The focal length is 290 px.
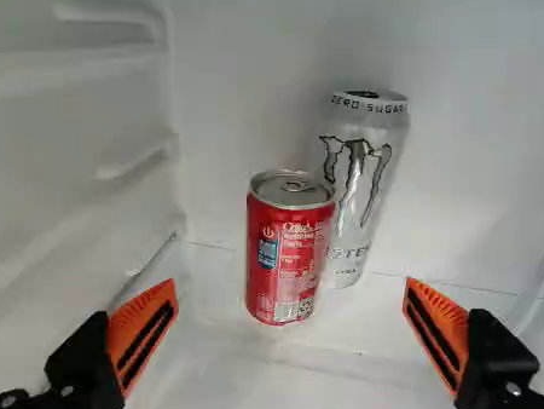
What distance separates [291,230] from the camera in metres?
0.163

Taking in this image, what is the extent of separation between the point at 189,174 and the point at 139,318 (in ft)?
0.534

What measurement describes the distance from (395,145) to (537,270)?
21.3 centimetres

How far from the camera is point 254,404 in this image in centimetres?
30.5

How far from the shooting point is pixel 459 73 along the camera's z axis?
0.204 m

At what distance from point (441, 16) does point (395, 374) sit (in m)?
0.372

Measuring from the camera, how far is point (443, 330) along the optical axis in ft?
0.410

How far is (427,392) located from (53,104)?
0.440 metres

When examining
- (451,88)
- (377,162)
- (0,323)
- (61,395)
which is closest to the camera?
(61,395)

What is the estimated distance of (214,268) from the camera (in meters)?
0.325

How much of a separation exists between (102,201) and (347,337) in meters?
0.301

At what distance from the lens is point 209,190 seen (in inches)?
11.14

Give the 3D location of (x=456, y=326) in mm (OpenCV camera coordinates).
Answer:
(83, 55, 122)

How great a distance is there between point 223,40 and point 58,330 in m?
0.223

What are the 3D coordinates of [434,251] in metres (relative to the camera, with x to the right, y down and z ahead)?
(0.156, 0.045, 0.266)

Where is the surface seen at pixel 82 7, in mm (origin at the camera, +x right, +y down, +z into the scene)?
(-98, -102, 159)

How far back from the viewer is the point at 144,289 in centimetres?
25.3

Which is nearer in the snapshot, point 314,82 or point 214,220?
point 314,82

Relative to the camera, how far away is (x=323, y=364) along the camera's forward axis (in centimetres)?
34.5

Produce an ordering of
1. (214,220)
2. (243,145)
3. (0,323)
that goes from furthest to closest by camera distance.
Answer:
(214,220), (243,145), (0,323)

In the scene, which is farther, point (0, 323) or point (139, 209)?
point (139, 209)

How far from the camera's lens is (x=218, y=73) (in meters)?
0.236

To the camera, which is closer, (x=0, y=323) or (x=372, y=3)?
(x=0, y=323)
